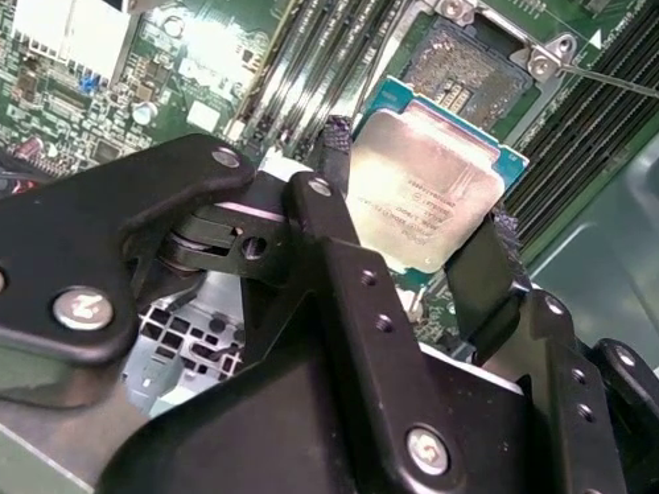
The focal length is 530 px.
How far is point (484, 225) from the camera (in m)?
0.149
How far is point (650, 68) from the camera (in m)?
0.225
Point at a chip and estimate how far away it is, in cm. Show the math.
Position in the image: (432, 176)
Edges: (350, 148), (476, 228)
Size in pixels = √((476 - 350)² + (228 - 148)²) = 149 px
Physical size ≈ 4.2 cm
Distance from the camera = focal length × physical size / size in pixels = 530 × 4.2 / 149 = 14.9 cm
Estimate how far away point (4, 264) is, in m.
0.060
